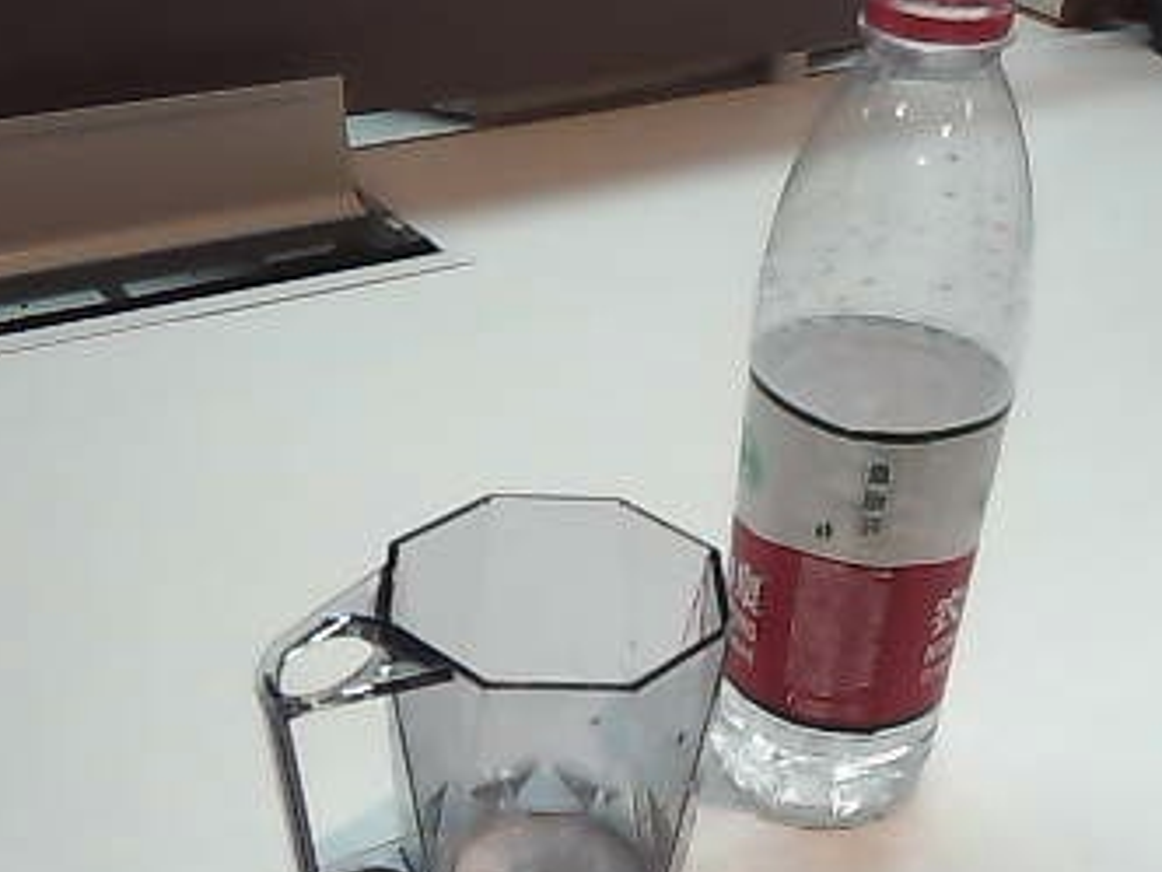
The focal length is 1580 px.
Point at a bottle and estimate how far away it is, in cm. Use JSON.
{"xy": [894, 281], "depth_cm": 35.4}
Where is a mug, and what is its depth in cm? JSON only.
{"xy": [537, 632], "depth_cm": 38.4}
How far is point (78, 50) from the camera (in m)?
0.716
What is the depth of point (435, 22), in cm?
81.0
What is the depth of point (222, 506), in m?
0.561
